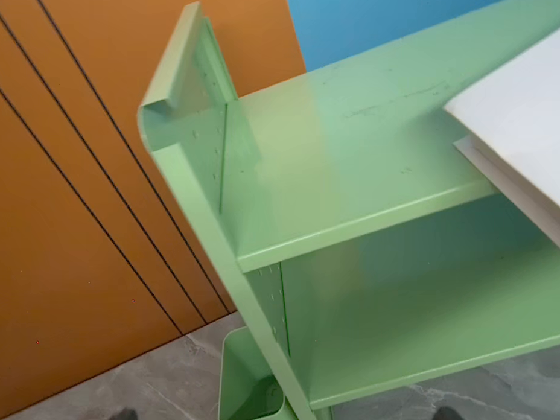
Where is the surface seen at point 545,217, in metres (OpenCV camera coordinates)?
(0.106, 0.003, 0.160)

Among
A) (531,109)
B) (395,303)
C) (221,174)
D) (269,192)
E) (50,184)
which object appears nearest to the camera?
(531,109)

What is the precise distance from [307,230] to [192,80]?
123mm

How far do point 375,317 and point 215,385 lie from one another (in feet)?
0.805

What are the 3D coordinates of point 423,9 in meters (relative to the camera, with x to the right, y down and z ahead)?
(0.154, -0.200, 0.425)

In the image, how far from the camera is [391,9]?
41.7cm

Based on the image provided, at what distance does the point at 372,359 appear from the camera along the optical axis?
12.42 inches

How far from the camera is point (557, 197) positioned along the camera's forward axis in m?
0.147

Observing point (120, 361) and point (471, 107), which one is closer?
point (471, 107)

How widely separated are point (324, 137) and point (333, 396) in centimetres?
17.9

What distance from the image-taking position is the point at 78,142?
0.415 meters

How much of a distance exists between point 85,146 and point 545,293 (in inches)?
17.05

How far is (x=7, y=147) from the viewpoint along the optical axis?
400mm

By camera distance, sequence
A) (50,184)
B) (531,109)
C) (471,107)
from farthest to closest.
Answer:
(50,184) → (471,107) → (531,109)

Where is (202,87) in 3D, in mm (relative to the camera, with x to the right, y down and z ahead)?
(-55, -82, 289)

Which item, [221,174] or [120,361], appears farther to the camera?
[120,361]

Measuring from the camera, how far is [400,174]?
0.727 ft

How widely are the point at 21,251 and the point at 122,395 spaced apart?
20.8 cm

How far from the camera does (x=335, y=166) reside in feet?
0.808

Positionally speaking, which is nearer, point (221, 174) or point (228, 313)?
point (221, 174)

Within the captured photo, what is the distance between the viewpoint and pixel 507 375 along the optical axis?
393mm

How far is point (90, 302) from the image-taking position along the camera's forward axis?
1.715 ft

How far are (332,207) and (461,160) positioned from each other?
72 millimetres
